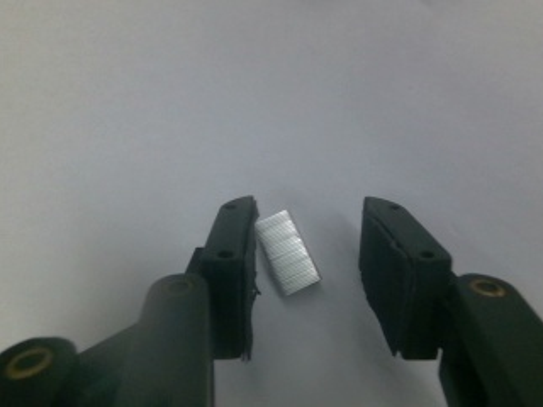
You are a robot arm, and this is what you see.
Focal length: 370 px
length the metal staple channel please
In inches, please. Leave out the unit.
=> 1.0
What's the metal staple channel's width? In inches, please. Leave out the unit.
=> 0.5
